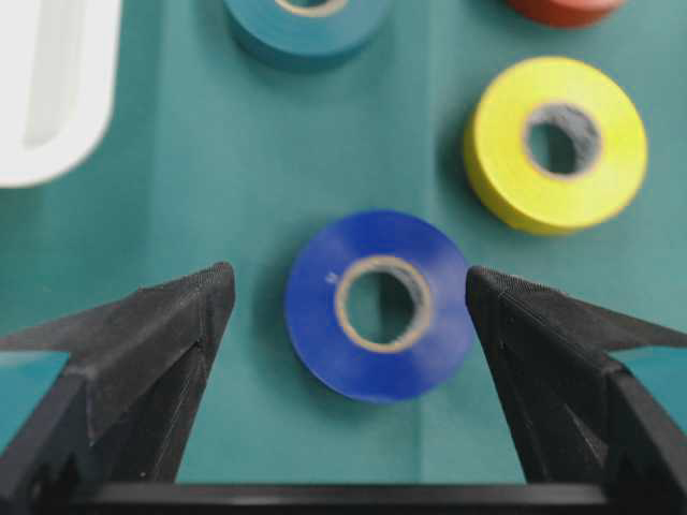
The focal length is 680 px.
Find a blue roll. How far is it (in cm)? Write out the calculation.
Location: (390, 241)
Edges: (369, 212), (386, 401)
Size in pixels = √((386 − 369)² + (401 − 212)²) = 190 px
Actual size ≈ 7.2 cm
Distance from the camera = focal length × actual size / size in pixels = 680 × 7.2 / 190 = 25.8 cm
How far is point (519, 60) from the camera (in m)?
0.310
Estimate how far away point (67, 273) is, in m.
0.265
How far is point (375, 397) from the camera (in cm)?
25.2
